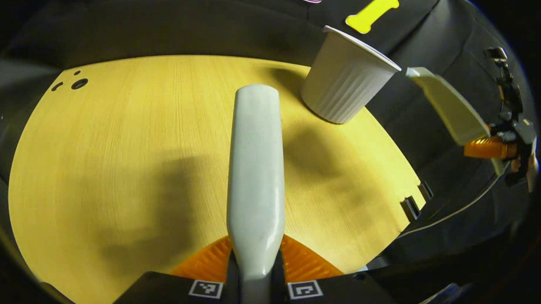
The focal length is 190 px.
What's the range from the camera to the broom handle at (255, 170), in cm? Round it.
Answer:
Around 11 cm.
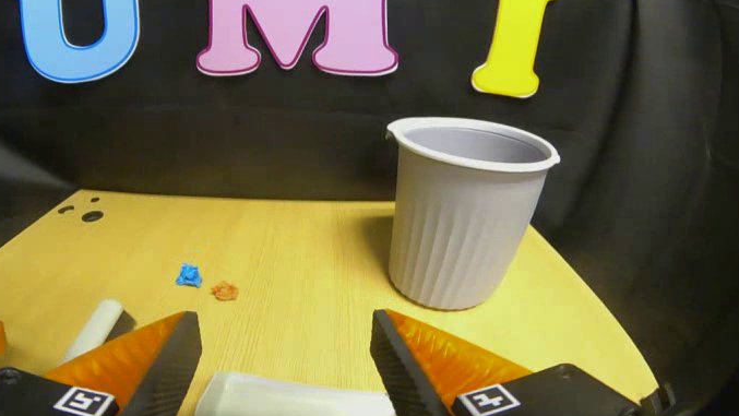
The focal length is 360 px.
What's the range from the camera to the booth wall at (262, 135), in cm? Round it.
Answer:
Around 61 cm.
